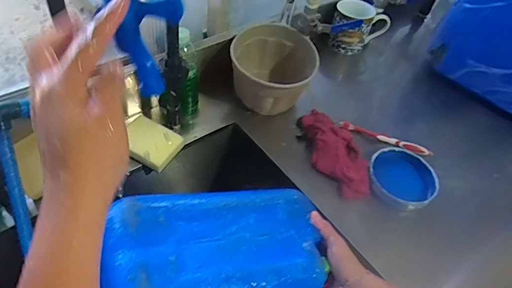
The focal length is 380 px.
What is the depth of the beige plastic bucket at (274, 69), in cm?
76.4
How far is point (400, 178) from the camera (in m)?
0.67
